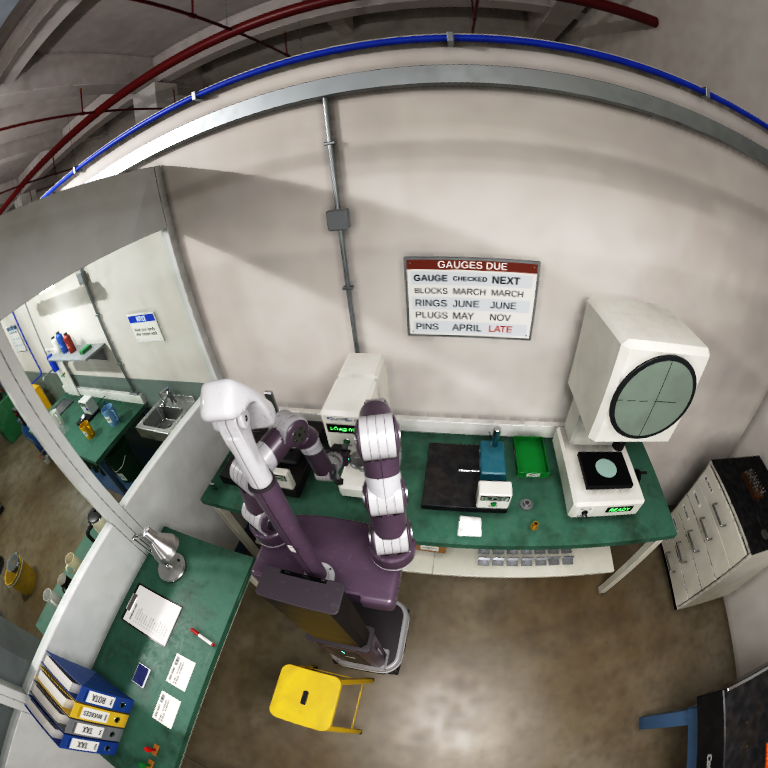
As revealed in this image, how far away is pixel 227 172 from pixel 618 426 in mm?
1980

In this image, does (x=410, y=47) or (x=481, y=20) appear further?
(x=481, y=20)

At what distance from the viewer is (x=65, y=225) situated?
0.80m

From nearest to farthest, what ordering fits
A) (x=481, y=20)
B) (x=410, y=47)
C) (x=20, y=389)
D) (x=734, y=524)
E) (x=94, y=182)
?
1. (x=20, y=389)
2. (x=410, y=47)
3. (x=94, y=182)
4. (x=734, y=524)
5. (x=481, y=20)

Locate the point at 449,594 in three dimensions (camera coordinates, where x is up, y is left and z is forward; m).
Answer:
(-1.356, -0.422, 1.859)

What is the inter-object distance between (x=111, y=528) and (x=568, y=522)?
211.4cm

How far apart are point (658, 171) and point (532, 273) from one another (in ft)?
2.53

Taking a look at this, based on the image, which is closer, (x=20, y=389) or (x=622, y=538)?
(x=20, y=389)

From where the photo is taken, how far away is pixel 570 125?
2.885 feet

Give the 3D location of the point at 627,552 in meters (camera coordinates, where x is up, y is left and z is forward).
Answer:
(-1.244, -1.798, 1.821)

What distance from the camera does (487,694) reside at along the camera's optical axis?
1.28 metres

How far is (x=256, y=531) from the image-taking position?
34.44 inches

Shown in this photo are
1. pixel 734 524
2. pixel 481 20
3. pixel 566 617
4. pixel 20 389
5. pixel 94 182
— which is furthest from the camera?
pixel 481 20

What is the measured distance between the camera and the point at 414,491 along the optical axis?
5.169 ft

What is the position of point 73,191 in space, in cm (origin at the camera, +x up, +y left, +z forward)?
(77.1, 124.4, 78.0)

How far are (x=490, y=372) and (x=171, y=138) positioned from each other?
1.97 metres

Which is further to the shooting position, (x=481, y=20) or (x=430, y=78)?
(x=481, y=20)

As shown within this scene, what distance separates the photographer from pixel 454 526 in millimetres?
1396

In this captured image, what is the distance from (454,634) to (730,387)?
2.31m

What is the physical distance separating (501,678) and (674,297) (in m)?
2.24

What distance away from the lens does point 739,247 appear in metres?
0.88

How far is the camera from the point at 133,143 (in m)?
1.12

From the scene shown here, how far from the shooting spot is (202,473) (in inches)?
70.84
